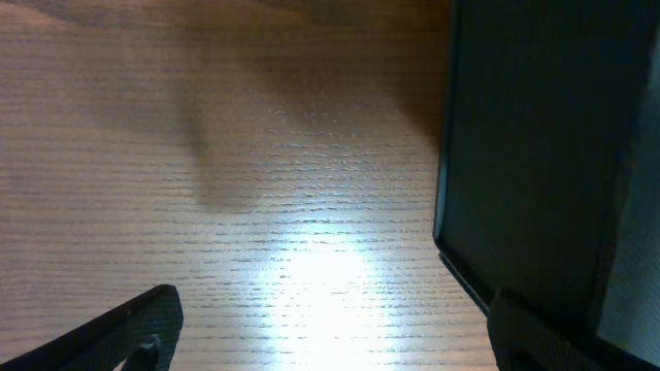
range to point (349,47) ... 5.0 inches
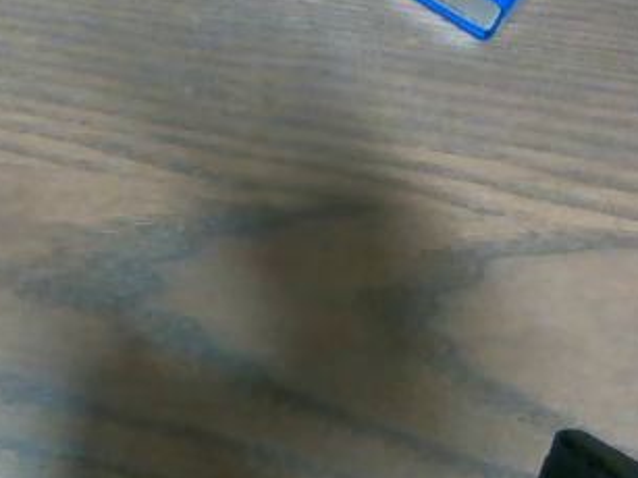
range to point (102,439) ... 7.3 inches
